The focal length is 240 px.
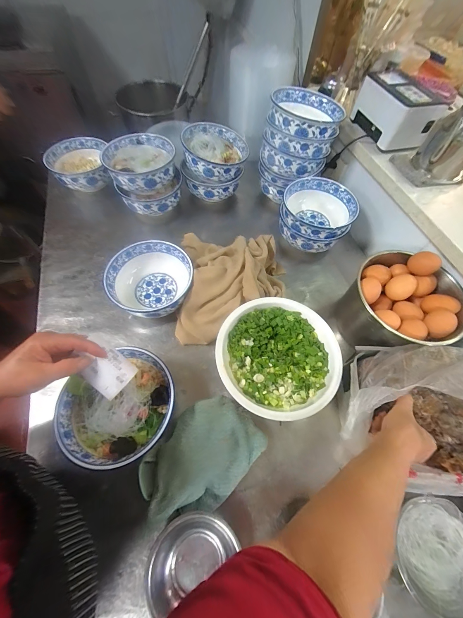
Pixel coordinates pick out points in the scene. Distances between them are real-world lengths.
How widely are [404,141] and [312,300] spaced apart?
39.7cm

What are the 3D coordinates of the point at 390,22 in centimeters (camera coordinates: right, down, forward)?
(34.3, -61.9, 51.9)

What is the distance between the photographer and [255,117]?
0.72 metres

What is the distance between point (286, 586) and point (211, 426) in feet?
0.72

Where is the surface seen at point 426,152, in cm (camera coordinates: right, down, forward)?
(39.9, -31.9, 49.1)

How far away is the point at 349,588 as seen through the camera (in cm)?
18.5

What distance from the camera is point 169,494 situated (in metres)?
0.35

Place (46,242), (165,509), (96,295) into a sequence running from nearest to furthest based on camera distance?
(165,509), (96,295), (46,242)

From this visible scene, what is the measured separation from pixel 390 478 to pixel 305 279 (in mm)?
417

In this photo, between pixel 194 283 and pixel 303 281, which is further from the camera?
pixel 303 281

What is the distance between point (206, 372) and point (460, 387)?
38.4 centimetres

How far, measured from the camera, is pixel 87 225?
64.3 cm

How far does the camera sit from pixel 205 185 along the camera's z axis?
2.027 ft

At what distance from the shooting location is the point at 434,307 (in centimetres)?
43.7

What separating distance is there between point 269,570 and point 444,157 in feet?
2.29

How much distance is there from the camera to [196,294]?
48.1 centimetres

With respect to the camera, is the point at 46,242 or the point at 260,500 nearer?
the point at 260,500

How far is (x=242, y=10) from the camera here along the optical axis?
0.92 m

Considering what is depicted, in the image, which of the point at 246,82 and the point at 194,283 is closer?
the point at 194,283

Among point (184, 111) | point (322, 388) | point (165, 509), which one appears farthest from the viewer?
point (184, 111)

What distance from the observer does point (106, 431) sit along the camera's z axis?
362mm

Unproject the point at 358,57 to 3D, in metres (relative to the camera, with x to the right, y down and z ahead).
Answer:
(0.284, -0.562, 0.537)

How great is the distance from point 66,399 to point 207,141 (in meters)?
0.63
